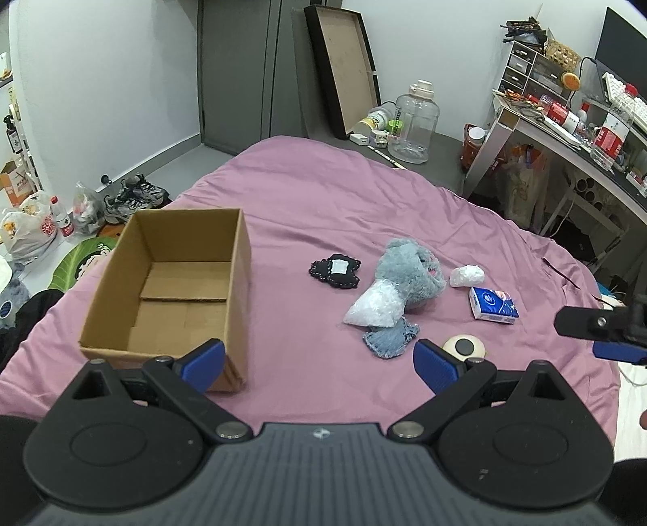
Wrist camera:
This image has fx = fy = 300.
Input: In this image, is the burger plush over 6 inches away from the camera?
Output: Not in the image.
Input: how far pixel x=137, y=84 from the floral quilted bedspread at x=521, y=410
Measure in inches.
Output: Not found.
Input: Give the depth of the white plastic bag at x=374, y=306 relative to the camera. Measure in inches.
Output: 13.3 inches.
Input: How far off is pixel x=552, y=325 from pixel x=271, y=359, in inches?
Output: 17.6 inches.
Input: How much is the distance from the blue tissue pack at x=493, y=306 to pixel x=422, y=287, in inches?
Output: 5.0 inches.
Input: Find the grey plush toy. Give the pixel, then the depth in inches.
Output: x=409, y=271, 13.7 inches
